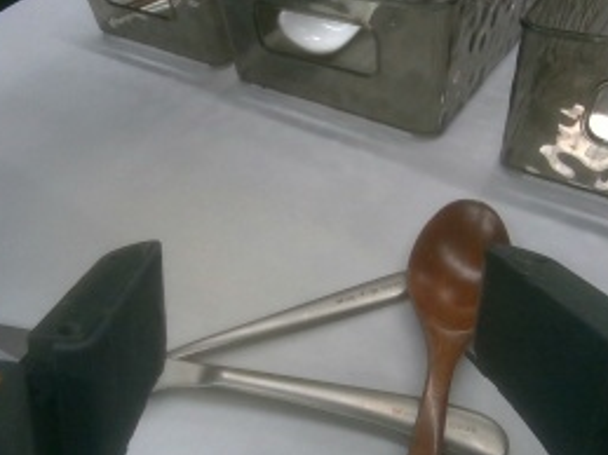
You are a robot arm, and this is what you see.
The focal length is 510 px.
<question>For this image, determine the depth of pixel (400, 66).</question>
<answer>About 26.3 cm</answer>
<question>For this image, determine the depth of pixel (104, 26).</question>
<answer>About 42.4 cm</answer>
<question>For this image, determine the depth of pixel (487, 390).</question>
<answer>About 19.3 cm</answer>
<question>For this image, determine the depth of pixel (308, 399).</question>
<answer>About 19.2 cm</answer>
<question>For this image, determine the depth of pixel (350, 34).</question>
<answer>About 26.8 cm</answer>
